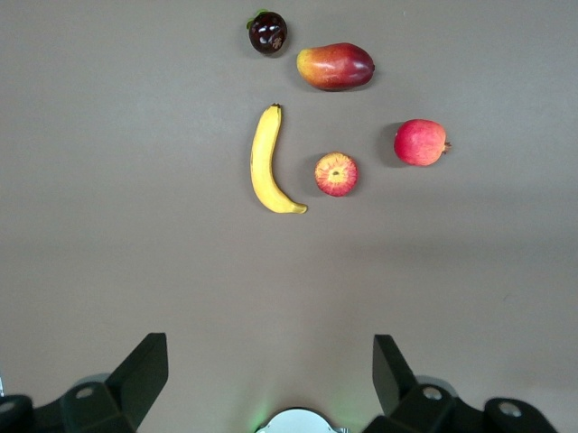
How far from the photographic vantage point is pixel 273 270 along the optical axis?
66.9 cm

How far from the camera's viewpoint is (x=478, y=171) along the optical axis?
60.6cm

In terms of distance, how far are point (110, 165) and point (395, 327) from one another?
0.621m

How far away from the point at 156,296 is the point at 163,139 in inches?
12.12

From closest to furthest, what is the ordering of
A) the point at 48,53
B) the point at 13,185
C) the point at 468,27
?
the point at 468,27
the point at 48,53
the point at 13,185

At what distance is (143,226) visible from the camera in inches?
26.30

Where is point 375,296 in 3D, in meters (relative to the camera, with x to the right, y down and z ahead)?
(0.159, 0.145, 0.666)

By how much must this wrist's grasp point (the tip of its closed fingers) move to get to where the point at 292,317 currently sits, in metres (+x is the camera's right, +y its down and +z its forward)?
(0.011, 0.129, 0.523)

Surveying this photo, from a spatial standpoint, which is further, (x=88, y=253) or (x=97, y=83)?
(x=88, y=253)

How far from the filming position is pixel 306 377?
0.712m

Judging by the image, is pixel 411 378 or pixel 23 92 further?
pixel 23 92

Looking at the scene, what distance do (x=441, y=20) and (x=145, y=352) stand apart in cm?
64.1

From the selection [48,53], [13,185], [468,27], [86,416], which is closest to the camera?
[86,416]

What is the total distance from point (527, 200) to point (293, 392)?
1.899 feet

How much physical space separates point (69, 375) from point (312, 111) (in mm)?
751

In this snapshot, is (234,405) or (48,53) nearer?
(48,53)

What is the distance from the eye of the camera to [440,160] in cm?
60.6

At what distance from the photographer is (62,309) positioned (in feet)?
2.353

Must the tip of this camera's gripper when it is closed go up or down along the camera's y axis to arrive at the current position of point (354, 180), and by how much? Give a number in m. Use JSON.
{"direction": "up", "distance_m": 0.127}

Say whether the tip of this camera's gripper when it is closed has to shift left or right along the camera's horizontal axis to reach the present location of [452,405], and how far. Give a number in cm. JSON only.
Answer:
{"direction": "right", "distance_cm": 5.7}

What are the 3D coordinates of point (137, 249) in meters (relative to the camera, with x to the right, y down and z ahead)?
(-0.300, 0.056, 0.678)

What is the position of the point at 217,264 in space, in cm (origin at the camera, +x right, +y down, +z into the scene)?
(-14.4, 8.5, 67.4)

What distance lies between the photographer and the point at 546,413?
0.692m

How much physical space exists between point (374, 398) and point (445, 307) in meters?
0.240

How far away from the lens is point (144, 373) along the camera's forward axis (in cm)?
12.9

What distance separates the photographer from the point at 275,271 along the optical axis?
67.0cm

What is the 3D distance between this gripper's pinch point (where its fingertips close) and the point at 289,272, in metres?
0.505
